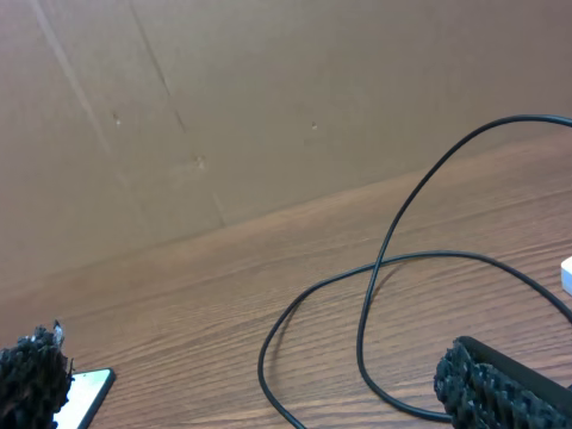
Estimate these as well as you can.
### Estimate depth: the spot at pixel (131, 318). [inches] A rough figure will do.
Roughly 19 in.

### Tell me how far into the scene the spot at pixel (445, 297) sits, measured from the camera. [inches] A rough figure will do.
Roughly 14 in.

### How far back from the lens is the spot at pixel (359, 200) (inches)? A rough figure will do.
Roughly 23 in.

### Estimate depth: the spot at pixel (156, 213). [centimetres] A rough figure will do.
Roughly 66 cm.

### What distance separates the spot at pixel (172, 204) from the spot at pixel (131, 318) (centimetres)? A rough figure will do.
Roughly 22 cm.

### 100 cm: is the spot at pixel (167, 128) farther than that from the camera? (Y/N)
N.

